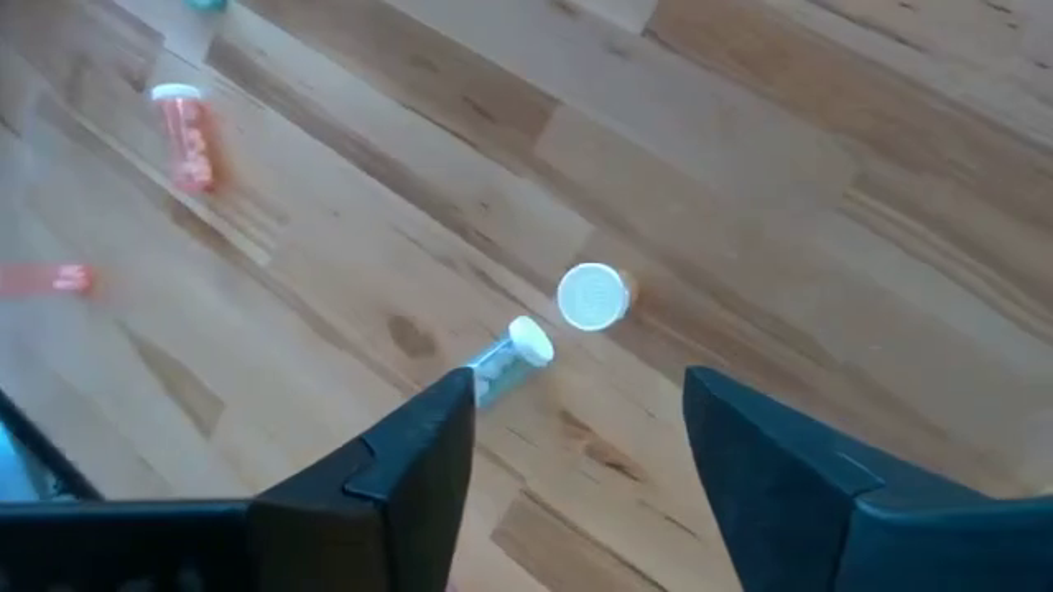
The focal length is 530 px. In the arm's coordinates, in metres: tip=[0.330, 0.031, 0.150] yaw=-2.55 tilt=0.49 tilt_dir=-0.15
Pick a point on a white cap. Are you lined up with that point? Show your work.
White cap: at (594, 296)
Going straight down, the gripper lands at: (681, 324)
Gap right in the picture ≈ -0.025 m
Gap up in the picture ≈ 0.015 m
Picture right, in the arm's axes = (cos(yaw), sin(yaw)) = (cos(-2.55), sin(-2.55)) = (-0.830, -0.558)
Picture up, in the arm's axes = (-sin(yaw), cos(yaw)) = (0.558, -0.830)
Move = gap right × picture right + gap up × picture up = -0.025 × (-0.830, -0.558) + 0.015 × (0.558, -0.830) = (0.029, 0.002) m
Target = tip + move = (0.330, 0.031) + (0.029, 0.002) = (0.359, 0.033) m
Length of the move = √(0.029² + 0.002²) = 0.029 m
Lined up (within 0.02 m)? 0.029 ≥ 0.02, so no
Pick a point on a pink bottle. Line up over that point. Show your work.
Pink bottle: at (176, 97)
Going straight down, the gripper lands at: (681, 324)
Gap right in the picture ≈ -0.306 m
Gap up in the picture ≈ 0.135 m
Picture right, in the arm's axes = (cos(yaw), sin(yaw)) = (cos(-2.55), sin(-2.55)) = (-0.830, -0.558)
Picture up, in the arm's axes = (-sin(yaw), cos(yaw)) = (0.558, -0.830)
Move = gap right × picture right + gap up × picture up = -0.306 × (-0.830, -0.558) + 0.135 × (0.558, -0.830) = (0.329, 0.059) m
Target = tip + move = (0.330, 0.031) + (0.329, 0.059) = (0.659, 0.090) m
Length of the move = √(0.329² + 0.059²) = 0.334 m
Lined up to begin with (within 0.02 m)? 0.334 ≥ 0.02, so no
